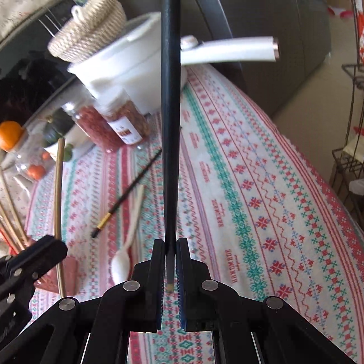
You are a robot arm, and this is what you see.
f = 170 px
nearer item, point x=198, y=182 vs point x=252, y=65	point x=198, y=182
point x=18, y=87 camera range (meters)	0.410
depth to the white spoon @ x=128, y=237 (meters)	0.288
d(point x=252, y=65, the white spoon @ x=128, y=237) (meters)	0.530
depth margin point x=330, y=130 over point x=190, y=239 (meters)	0.347
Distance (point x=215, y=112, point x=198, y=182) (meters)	0.151
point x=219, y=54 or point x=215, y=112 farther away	point x=215, y=112
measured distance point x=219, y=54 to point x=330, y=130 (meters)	0.568
